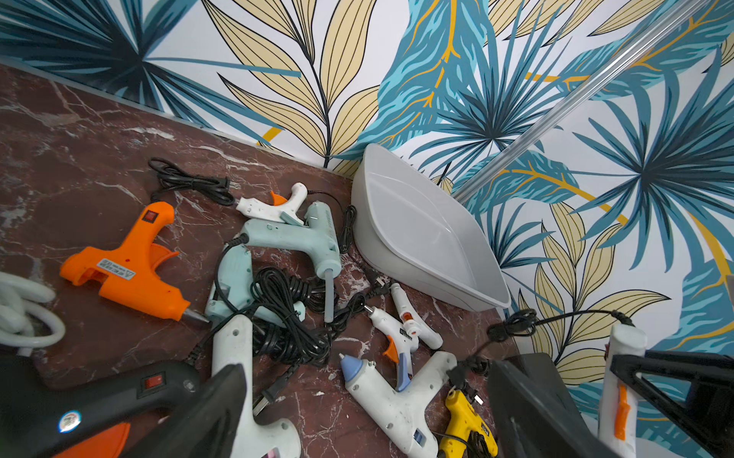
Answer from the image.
[request] What's the horizontal offset of the white hot melt glue gun located at x=279, y=212 from the tool tip in this view?
[1] right by 14 cm
[2] left by 14 cm
[reply] [2] left by 14 cm
[request] If the hand keeps moving straight where it points, how far until the fingertips are level with the orange trigger located at x=391, y=352?
[1] 47 cm
[2] 11 cm
[3] 22 cm
[4] 5 cm
[reply] [3] 22 cm
[request] What is the depth value of the white hot melt glue gun located at x=279, y=212?
[1] 9 cm
[2] 4 cm
[3] 41 cm
[4] 19 cm
[reply] [3] 41 cm
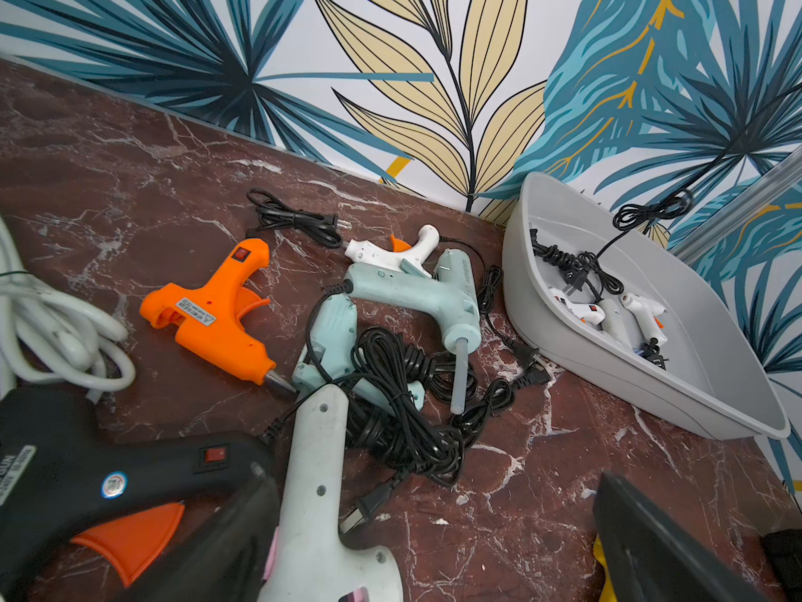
[request] What's the horizontal offset of the black glue gun located at x=63, y=481 from the tool tip in this view?
[1] right by 19 cm
[2] left by 19 cm
[reply] [2] left by 19 cm
[request] If the hand keeps moving straight where it points, how far until the fingertips are level with the black glue gun located at x=63, y=481?
[1] 14 cm
[2] 3 cm
[3] 9 cm
[4] 5 cm
[reply] [4] 5 cm
